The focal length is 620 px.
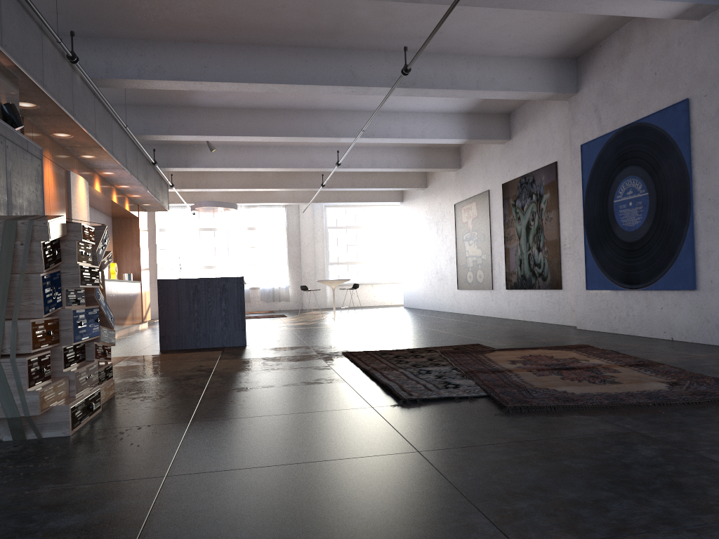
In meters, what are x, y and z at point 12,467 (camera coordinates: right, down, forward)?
(-1.71, 0.84, 2.84)

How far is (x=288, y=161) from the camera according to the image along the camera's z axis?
13958 millimetres

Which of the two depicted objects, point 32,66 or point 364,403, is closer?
point 364,403

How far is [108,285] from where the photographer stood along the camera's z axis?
10387 mm

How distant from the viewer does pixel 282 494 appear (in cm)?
233

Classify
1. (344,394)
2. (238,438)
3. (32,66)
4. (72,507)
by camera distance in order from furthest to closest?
(32,66) > (344,394) > (238,438) > (72,507)

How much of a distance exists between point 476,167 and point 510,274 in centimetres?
291

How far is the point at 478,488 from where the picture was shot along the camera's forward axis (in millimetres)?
2311

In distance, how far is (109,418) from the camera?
12.8 feet

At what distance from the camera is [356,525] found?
6.57 feet

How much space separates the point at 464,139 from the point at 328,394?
835 cm

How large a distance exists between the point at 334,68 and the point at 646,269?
480 cm

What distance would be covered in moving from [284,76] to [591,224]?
471 centimetres

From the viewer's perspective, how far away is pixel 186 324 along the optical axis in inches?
333

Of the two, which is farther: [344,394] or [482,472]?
[344,394]

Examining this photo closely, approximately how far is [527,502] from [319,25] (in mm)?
6827

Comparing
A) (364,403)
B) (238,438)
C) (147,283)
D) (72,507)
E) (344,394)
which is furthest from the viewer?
(147,283)

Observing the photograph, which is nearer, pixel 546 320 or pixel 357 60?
pixel 357 60

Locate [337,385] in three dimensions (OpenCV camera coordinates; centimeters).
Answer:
(-38, 80, 484)

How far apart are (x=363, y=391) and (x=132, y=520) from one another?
2488mm

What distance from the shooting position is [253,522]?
2.06 metres

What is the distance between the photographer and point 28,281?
3.46 metres

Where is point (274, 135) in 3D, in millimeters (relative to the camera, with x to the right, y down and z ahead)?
(-1983, -2610, 11015)
